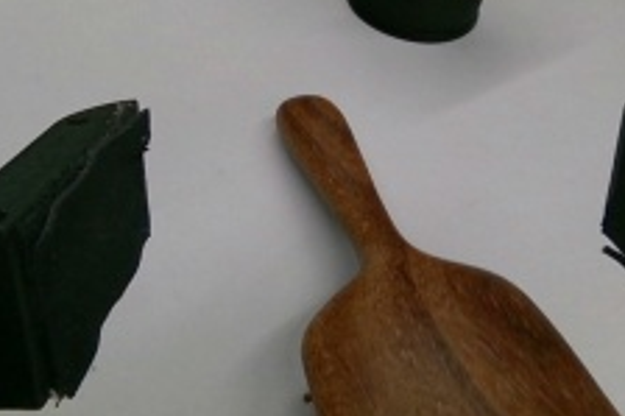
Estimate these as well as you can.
the handle broader than 1 centimetre
yep
